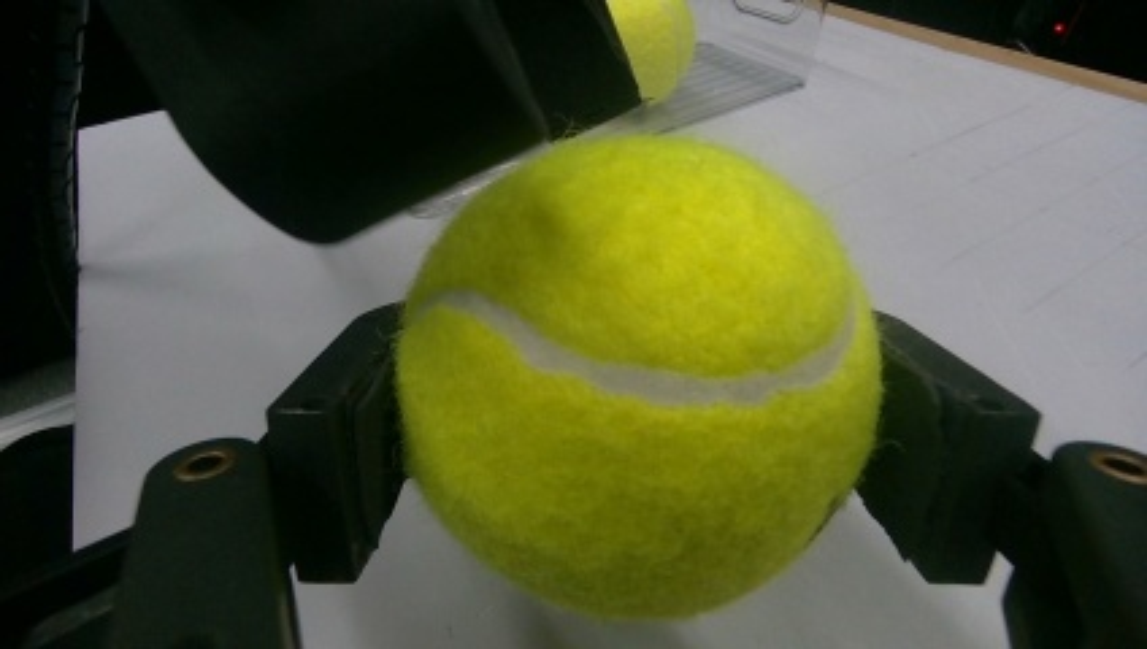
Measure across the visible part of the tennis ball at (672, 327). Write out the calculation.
Real size: about 5.0 cm
Edges: (492, 563), (783, 183)
Apparent size = sqrt((783 - 492)^2 + (563 - 183)^2) = 479 px
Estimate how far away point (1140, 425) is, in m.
0.160
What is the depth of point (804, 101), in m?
0.320
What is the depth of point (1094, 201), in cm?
24.3
